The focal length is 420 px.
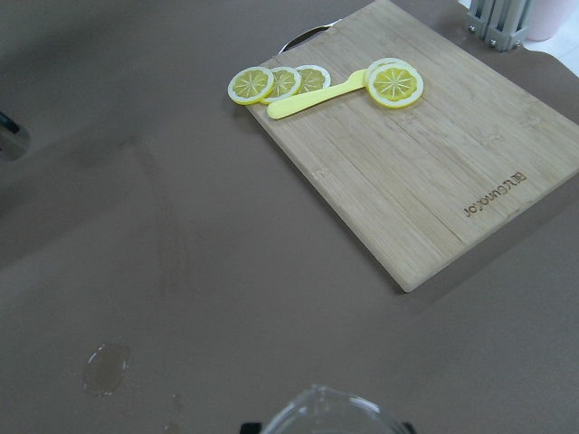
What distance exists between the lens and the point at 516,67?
1.530 ft

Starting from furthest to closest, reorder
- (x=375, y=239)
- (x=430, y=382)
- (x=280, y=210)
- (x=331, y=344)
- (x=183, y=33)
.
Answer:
(x=183, y=33)
(x=280, y=210)
(x=375, y=239)
(x=331, y=344)
(x=430, y=382)

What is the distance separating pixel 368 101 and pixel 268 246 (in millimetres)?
196

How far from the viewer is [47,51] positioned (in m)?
0.642

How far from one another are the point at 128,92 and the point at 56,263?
25.0cm

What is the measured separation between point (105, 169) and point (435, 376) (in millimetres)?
415

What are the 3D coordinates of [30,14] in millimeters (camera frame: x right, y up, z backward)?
(-443, 344, -708)

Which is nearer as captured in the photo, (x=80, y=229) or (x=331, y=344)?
(x=331, y=344)

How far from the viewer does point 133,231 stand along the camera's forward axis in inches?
17.50

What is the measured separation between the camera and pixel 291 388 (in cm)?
34.0

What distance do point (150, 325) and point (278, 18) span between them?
44.7 cm

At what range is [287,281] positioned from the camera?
388 millimetres

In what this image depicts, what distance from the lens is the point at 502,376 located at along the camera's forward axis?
0.320 m

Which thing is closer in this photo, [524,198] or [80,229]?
[524,198]

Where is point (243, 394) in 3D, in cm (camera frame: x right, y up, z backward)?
(-3.8, -14.7, -34.3)

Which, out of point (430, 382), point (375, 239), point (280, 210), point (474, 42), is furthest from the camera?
point (474, 42)

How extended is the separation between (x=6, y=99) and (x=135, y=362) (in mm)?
457

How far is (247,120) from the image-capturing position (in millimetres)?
500

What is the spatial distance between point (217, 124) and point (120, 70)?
0.196 m

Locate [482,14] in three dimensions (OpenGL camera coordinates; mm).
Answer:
(221, 232, -479)

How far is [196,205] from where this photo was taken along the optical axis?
0.448 metres

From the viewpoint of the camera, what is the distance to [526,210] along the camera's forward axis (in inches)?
15.18
